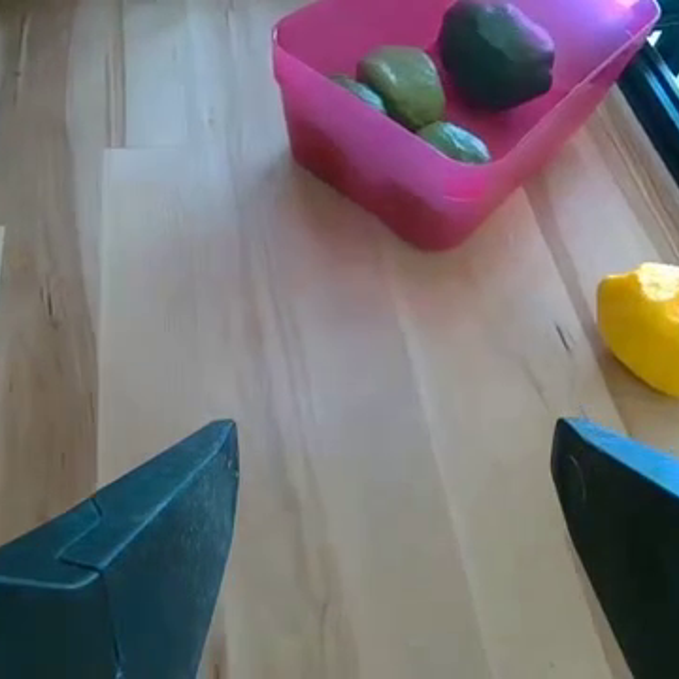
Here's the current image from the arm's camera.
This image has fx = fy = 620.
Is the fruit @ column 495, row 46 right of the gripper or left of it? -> I'd say right.
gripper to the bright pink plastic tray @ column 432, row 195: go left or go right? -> Right!
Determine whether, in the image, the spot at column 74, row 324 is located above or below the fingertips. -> The spot at column 74, row 324 appears above the fingertips in the image.
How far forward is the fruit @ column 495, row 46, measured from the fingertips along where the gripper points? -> Estimated 10.3 in.
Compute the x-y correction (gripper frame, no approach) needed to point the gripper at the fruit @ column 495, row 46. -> The gripper should go 2.6 in right and 3.5 in up.
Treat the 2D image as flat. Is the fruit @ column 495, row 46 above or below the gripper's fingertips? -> In the 2D image, the fruit @ column 495, row 46 is above the gripper's fingertips.
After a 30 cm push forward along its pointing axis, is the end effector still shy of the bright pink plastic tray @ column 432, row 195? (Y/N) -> N
